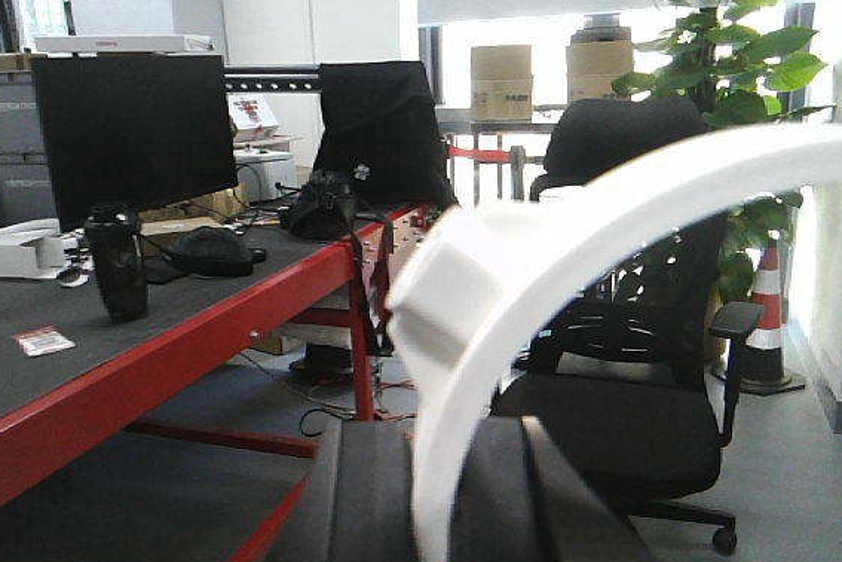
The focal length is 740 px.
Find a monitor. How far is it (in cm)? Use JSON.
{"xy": [135, 134], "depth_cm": 151.5}
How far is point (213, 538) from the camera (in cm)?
194.2
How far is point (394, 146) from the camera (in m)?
2.195
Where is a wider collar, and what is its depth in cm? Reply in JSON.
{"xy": [461, 277], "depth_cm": 8.9}
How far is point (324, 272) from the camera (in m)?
1.771
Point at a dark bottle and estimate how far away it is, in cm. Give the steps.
Location: (118, 262)
Edge pixels: (106, 203), (128, 322)
Size in the image = sqrt((128 - 106)^2 + (322 - 203)^2) = 121 px
True size: about 21.5 cm
Depth = focal length * true size / size in the image = 740 * 21.5 / 121 = 131.5 cm
